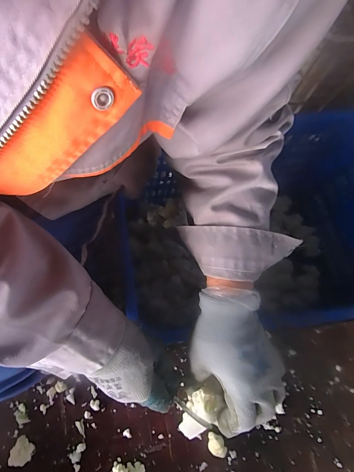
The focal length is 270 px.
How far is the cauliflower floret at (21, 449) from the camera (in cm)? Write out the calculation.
Endpoints: (26, 436), (8, 466)
Real size ≈ 4.0 cm
Size in the image = √((26 - 8)² + (466 - 436)²) = 35 px
Distance from the camera = focal length · real size / size in the image = 270 · 4.0 / 35 = 30.9 cm
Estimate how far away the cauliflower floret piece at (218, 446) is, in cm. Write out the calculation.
Endpoints: (210, 431), (221, 458)
Real size ≈ 3.4 cm
Size in the image = √((221 - 210)² + (458 - 431)²) = 29 px
Distance from the camera = focal length · real size / size in the image = 270 · 3.4 / 29 = 31.7 cm
